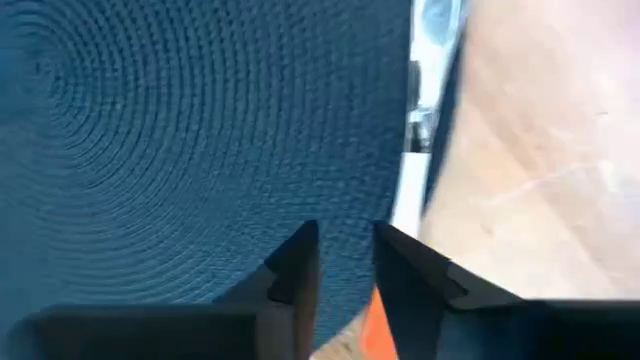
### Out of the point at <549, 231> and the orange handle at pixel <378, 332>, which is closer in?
the point at <549, 231>

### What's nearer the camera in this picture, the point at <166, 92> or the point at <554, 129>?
the point at <554, 129>

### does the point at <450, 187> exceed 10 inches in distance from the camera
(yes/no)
no

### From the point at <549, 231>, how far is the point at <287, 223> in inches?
4.3 inches

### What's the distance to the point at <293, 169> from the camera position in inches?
5.7 inches

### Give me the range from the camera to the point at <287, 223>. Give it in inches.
5.9 inches

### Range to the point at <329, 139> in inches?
5.4 inches

